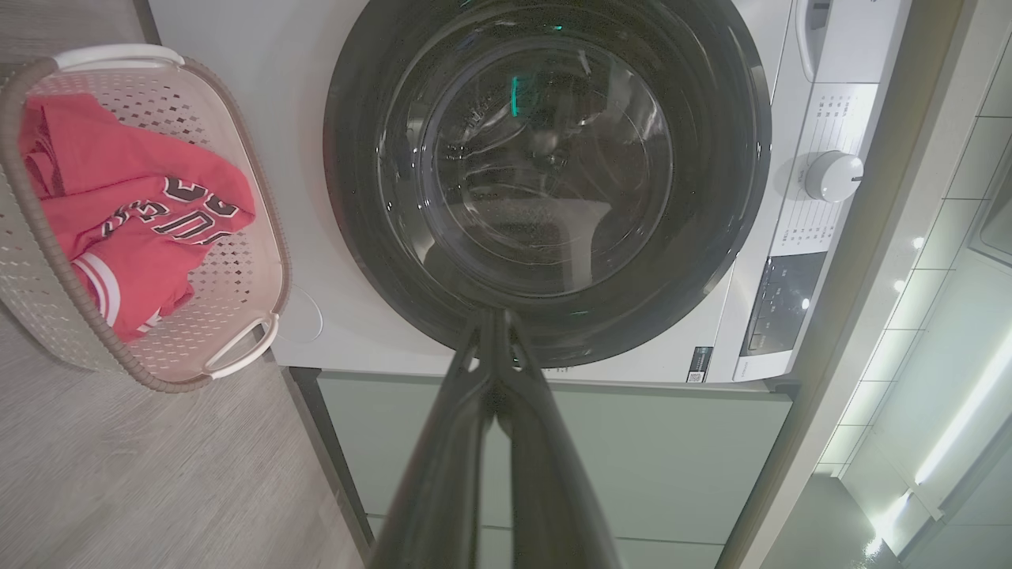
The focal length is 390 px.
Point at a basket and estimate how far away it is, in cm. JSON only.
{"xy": [234, 276], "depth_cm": 50.0}
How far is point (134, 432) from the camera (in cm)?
45.5
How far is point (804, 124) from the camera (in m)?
0.421
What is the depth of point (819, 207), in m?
0.463
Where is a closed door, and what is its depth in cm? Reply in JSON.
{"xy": [546, 175], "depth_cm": 49.2}
